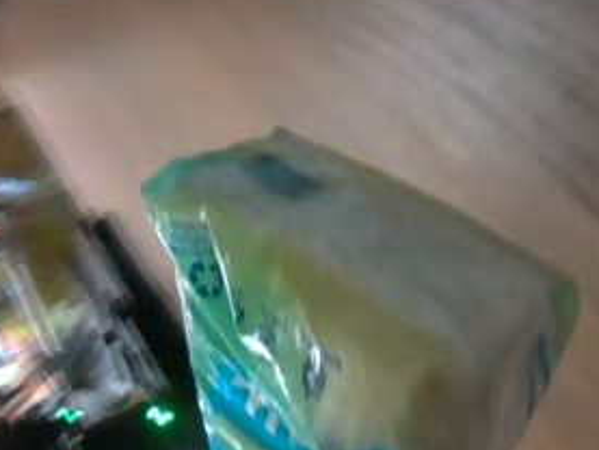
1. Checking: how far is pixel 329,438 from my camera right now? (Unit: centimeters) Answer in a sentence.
The camera is 7.1 cm from pixel 329,438.
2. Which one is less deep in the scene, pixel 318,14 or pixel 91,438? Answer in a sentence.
I'd say pixel 318,14.
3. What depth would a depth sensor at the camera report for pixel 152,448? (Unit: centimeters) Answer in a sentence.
It's about 44.7 cm away.
